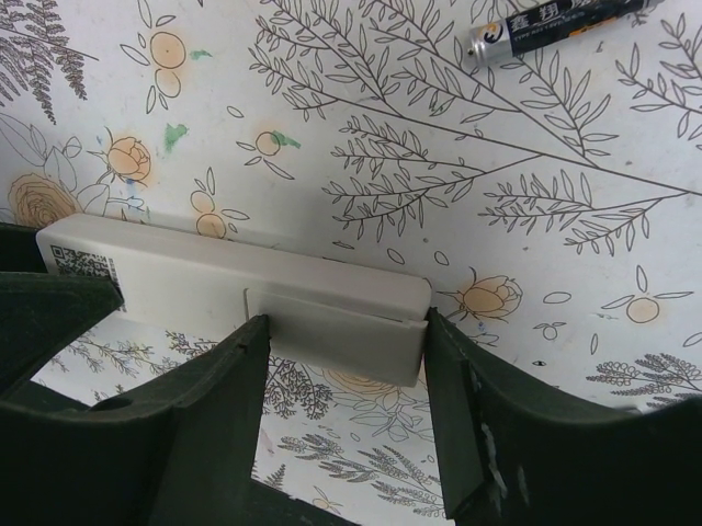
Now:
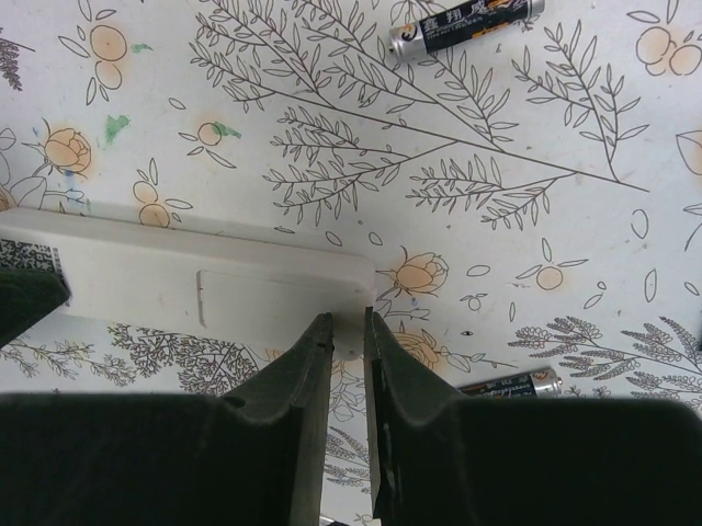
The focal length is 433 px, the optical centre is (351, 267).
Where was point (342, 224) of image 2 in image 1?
[406, 241]
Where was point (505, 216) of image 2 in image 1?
[593, 239]
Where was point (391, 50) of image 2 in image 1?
[470, 53]
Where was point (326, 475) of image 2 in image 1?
[377, 491]
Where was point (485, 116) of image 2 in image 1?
[577, 127]
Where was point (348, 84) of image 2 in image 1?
[418, 91]
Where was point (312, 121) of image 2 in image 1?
[376, 130]
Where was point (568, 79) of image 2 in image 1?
[687, 82]
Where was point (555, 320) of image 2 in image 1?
[646, 356]
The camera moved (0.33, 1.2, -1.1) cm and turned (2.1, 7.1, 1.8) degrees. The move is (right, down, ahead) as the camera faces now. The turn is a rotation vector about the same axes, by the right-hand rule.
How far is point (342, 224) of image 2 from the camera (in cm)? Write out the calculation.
In image 1: (406, 241)
Lens distortion: small
Without the rotation = (406, 241) rotated by (-2.1, -7.1, -1.8) degrees = (351, 256)
Disparity in y = 256 - 224 = 32 px
Pixels from centre = 256 - 267 = -11 px
Depth = (focal length * move down - pixels from centre * move ahead) / disparity = (433 * 1.2 - (-11) * (-1.1)) / 32 = (519.6 - 12.1) / 32 = 507.5 / 32 = 15.9 cm
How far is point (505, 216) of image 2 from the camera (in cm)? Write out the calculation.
In image 1: (593, 239)
Lens distortion: small
Without the rotation = (593, 239) rotated by (-2.1, -7.1, -1.8) degrees = (526, 250)
Disparity in y = 250 - 216 = 34 px
Pixels from centre = 250 - 267 = -17 px
Depth = (focal length * move down - pixels from centre * move ahead) / disparity = (433 * 1.2 - (-17) * (-1.1)) / 34 = (519.6 - 18.7) / 34 = 500.9 / 34 = 14.7 cm
